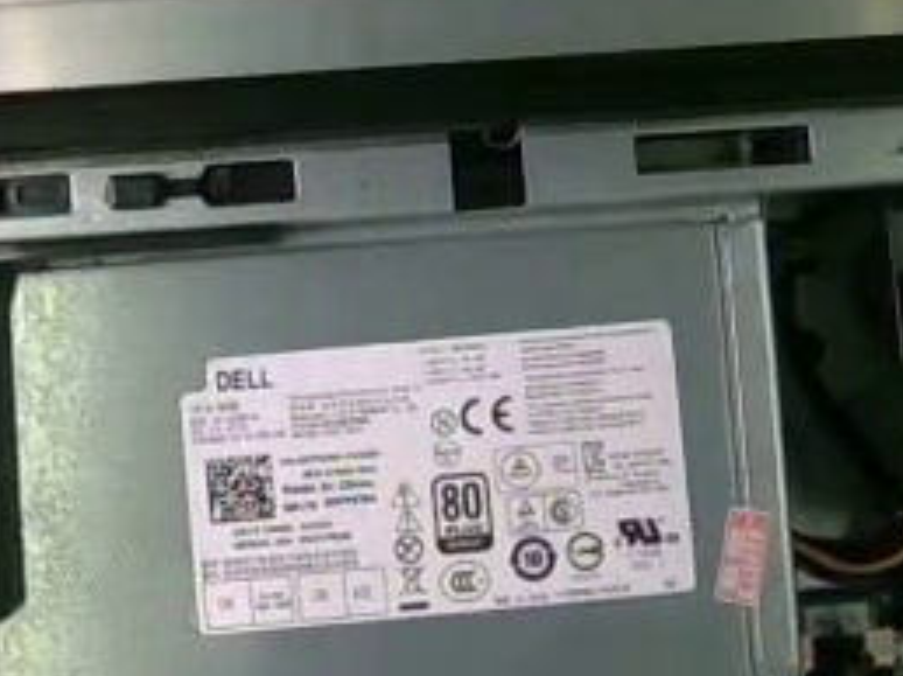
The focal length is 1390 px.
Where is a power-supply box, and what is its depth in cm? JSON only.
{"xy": [390, 478], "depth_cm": 21.5}
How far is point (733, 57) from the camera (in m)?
0.210
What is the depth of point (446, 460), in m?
0.215
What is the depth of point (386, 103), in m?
0.208
